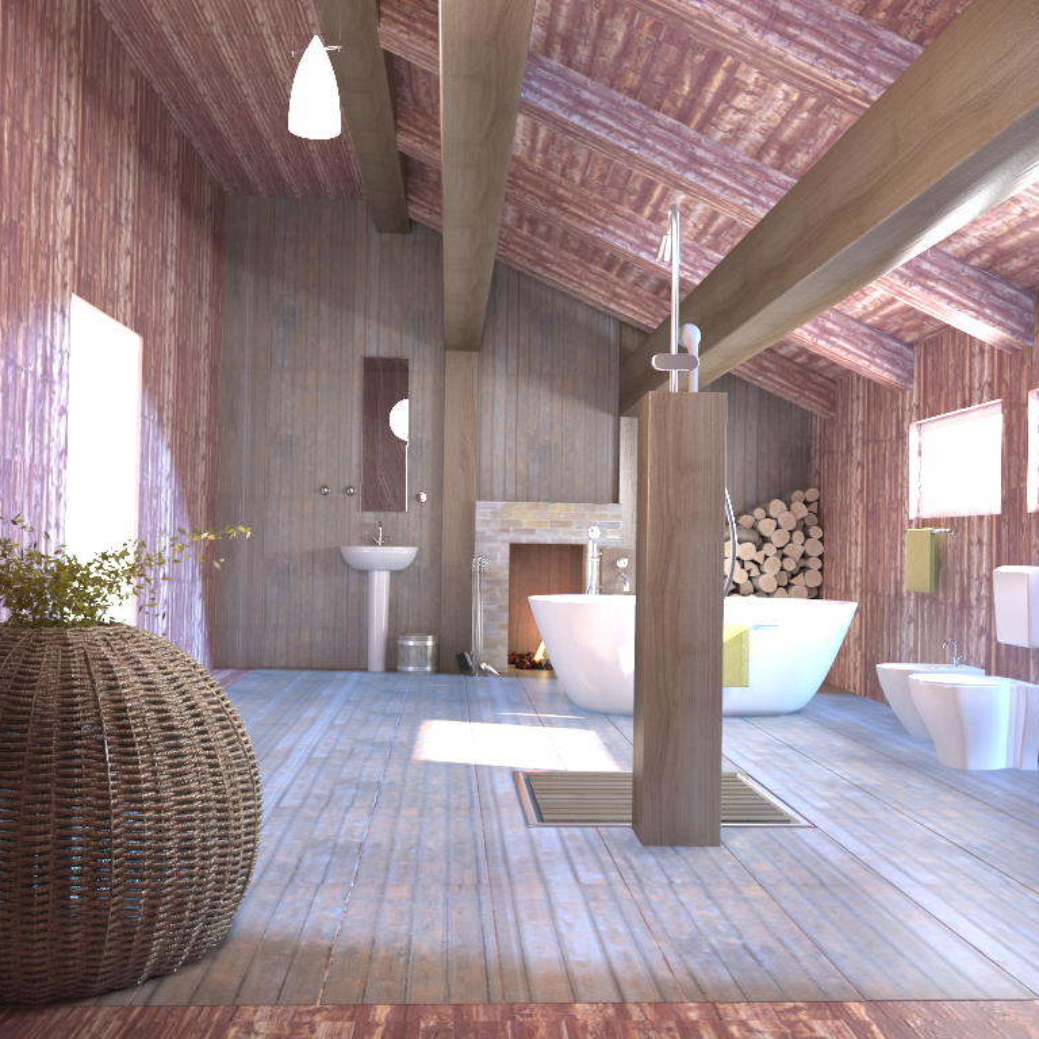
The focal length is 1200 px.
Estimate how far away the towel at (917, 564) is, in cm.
686.4
